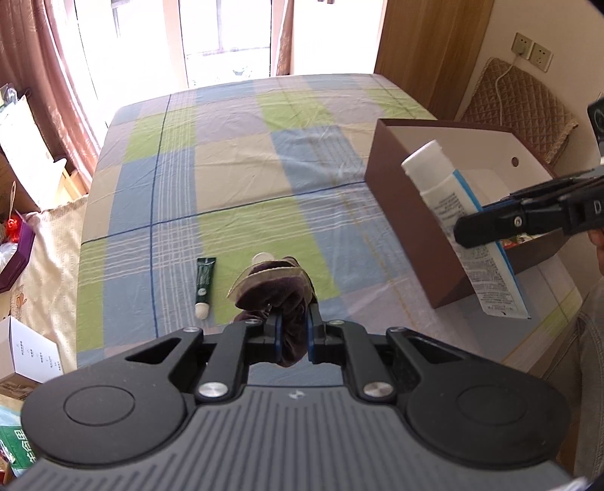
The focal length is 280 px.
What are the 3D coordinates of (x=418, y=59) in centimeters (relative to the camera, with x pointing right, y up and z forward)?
(41.2, 61.9, 74.6)

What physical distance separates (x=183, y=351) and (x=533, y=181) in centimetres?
61.1

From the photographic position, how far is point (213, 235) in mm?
369

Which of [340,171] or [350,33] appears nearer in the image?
[340,171]

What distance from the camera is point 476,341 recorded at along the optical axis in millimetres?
290

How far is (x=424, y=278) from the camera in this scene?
12.93 inches

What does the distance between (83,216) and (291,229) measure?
2.447 feet

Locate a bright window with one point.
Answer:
(226, 34)

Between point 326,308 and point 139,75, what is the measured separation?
174.3 cm

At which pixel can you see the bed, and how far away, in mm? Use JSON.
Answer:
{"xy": [234, 158], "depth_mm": 464}

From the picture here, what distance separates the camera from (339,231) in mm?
385

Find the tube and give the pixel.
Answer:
(479, 268)

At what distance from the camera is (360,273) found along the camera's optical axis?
0.35 meters

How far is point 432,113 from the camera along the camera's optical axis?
0.97 m

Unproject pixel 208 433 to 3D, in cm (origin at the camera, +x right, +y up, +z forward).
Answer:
(-1.8, -3.9, 4.5)

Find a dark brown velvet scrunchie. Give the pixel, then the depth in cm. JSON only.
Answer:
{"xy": [273, 293], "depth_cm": 11.6}

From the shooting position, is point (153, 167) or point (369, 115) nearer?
point (153, 167)

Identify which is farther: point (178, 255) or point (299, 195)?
point (299, 195)

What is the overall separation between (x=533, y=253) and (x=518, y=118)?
2.366 ft

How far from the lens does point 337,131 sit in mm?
534

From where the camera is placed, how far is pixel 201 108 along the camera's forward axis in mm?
566
